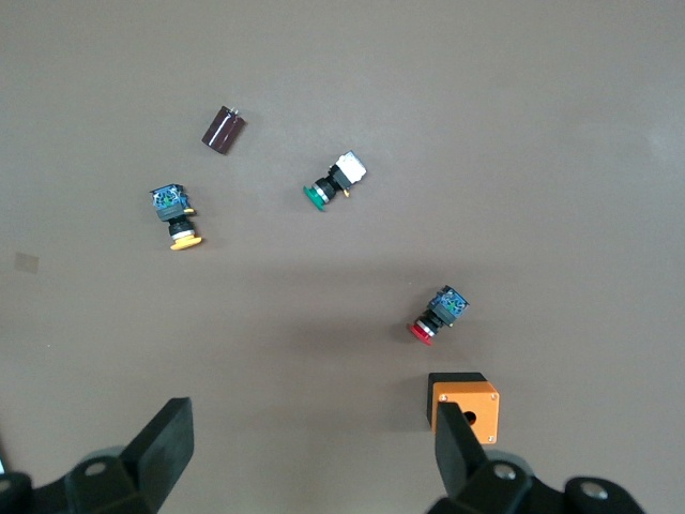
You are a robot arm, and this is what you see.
What's the approach distance from the fingertips to the maroon capacitor in inches? around 14.3 in
Should the hand be moved left or right to match up with the maroon capacitor? left
